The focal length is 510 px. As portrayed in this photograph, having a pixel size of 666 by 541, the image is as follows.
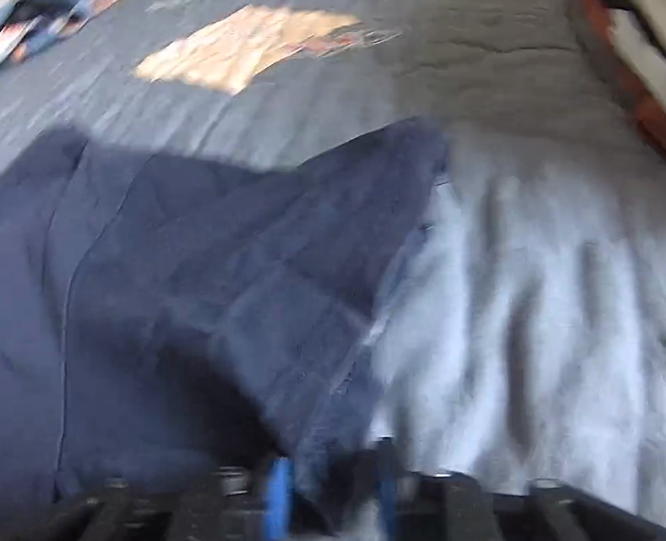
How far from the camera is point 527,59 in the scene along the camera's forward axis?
1.159 ft

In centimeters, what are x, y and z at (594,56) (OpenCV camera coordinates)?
(20.4, -17.6, 34.0)

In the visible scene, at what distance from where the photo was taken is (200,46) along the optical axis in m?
0.501

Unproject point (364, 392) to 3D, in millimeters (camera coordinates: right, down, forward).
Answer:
(10, 39, 160)

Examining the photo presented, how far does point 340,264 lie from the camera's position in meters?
0.182

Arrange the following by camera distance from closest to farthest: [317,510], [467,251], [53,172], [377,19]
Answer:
[317,510], [467,251], [53,172], [377,19]

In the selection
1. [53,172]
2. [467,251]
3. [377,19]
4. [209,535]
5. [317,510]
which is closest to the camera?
[209,535]

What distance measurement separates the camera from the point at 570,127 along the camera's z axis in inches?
10.80

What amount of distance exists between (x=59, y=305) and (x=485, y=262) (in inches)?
7.78

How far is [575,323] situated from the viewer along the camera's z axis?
0.581 ft

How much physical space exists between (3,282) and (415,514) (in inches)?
10.33

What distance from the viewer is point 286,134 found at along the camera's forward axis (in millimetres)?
317

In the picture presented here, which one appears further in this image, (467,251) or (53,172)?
(53,172)

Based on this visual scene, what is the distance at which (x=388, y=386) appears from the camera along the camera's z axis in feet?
0.556

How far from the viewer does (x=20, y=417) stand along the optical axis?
180 millimetres

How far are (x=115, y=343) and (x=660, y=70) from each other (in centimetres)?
34.1

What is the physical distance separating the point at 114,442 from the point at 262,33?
459 mm

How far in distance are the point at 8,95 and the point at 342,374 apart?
689mm

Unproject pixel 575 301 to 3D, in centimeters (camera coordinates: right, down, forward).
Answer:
(9.5, 1.0, 18.4)

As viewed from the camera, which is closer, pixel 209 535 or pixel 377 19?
pixel 209 535

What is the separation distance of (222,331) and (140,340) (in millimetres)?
35

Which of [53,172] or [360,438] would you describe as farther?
[53,172]

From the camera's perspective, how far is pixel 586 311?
18.0 cm
